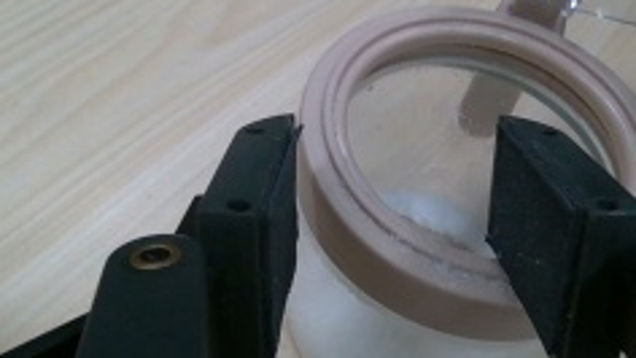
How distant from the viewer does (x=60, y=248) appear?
200mm

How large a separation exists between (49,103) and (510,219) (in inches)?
7.79

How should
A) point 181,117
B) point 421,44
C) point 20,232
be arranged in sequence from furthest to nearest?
point 181,117 > point 20,232 > point 421,44

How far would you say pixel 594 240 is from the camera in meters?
0.074

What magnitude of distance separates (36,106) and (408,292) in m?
0.185

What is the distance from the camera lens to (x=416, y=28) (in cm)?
13.1

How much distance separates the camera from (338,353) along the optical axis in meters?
0.154

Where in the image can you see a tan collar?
(486, 152)

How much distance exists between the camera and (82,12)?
266 mm

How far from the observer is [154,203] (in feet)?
0.698

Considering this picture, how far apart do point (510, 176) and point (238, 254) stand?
0.158ft

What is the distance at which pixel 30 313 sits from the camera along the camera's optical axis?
0.614 feet

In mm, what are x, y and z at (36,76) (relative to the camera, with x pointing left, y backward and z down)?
(113, -243, -42)

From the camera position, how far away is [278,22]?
0.893ft

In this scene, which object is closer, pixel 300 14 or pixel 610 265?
pixel 610 265

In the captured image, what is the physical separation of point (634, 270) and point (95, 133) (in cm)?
20.1

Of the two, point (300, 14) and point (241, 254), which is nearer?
point (241, 254)

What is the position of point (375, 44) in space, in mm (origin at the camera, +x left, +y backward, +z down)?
(-13, -126, -29)
